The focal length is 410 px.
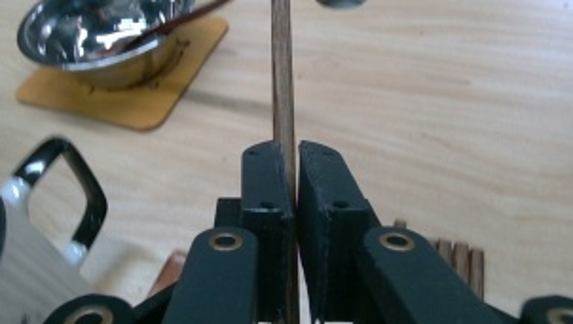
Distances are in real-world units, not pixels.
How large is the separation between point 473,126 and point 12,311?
0.865ft

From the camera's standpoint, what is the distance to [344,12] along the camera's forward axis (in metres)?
0.360

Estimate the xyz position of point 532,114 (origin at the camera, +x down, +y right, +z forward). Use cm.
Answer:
(-3.1, 15.7, 27.6)

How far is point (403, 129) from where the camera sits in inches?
10.77

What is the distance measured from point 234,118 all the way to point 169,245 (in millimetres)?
102

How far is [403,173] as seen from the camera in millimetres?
253

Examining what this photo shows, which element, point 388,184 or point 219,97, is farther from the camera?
point 219,97

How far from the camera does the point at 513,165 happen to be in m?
0.252

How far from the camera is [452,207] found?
0.778 ft

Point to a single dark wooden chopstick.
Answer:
(281, 44)

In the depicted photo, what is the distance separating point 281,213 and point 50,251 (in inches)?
5.20

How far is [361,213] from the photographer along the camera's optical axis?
0.076m

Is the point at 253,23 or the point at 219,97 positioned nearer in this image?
the point at 219,97

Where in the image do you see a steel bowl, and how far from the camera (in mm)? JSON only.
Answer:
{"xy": [107, 12], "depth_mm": 340}

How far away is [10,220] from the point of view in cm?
13.4

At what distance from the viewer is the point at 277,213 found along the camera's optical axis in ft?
0.250

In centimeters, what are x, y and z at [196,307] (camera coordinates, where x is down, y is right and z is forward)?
(1.9, -1.2, 5.5)

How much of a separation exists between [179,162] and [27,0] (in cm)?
30.8

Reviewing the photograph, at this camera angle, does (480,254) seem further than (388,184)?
No
